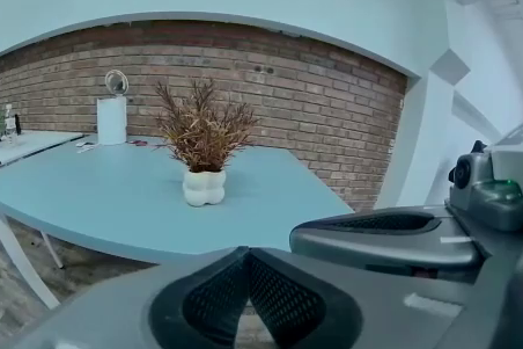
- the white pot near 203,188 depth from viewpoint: 35.4 cm
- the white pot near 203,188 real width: 8.6 cm
